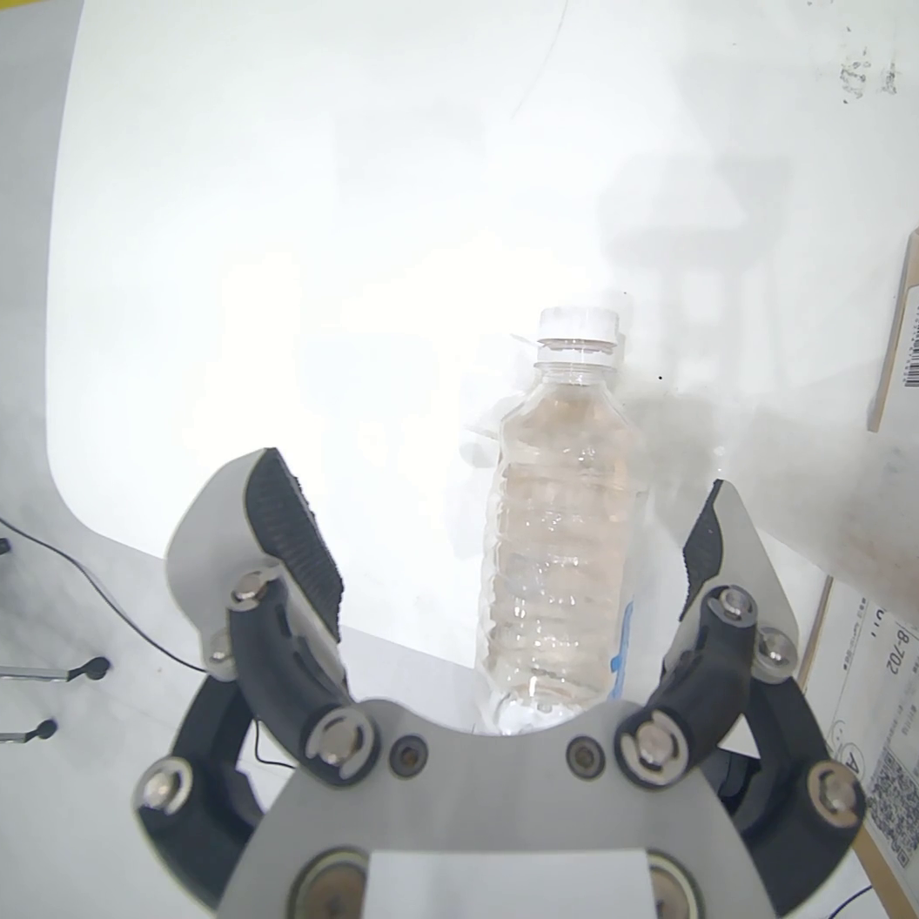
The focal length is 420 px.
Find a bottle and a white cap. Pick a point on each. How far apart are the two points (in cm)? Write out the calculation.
Bottle: pixel (568, 486), depth ≈ 15.2 cm
White cap: pixel (560, 324), depth ≈ 15.1 cm
Offset in the image plane ≈ 5.9 cm
Depth offset = 15.2 - 15.1 = 0.1 cm
Total distance = √(offset in the image plane² + depth offset²) = √(5.9² + 0.1²) = 5.9 cm
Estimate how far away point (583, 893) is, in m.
0.042
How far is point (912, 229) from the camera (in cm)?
15.6
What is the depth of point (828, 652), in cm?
17.9
